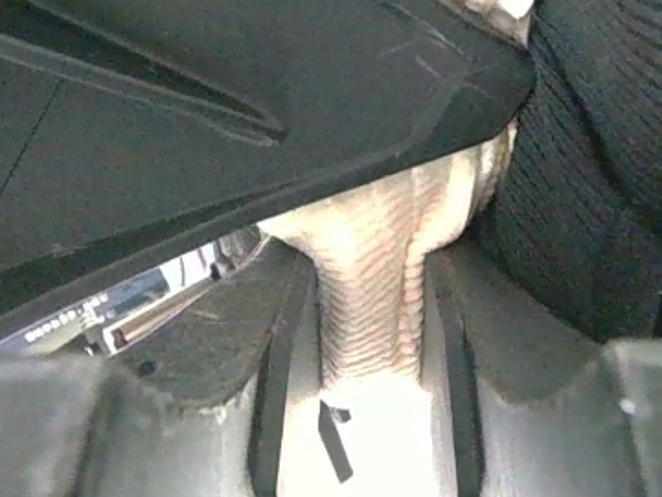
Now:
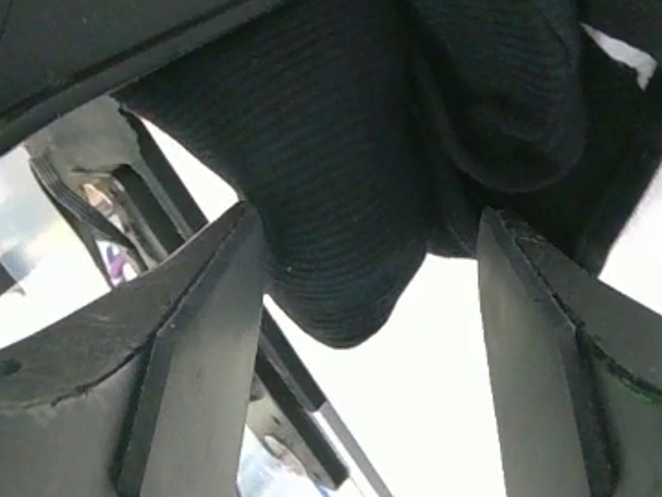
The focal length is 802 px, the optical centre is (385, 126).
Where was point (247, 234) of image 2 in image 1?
on the gripper
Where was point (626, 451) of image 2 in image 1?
on the gripper
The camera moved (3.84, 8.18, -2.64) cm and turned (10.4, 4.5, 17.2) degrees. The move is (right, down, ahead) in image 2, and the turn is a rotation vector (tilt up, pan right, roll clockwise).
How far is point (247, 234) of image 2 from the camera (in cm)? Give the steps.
Same point in image 1: it moves with the camera, so can't triangulate
Depth ~ 12.8 cm
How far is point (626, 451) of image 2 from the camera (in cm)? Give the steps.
Same point in image 1: it moves with the camera, so can't triangulate
Depth ~ 5.9 cm
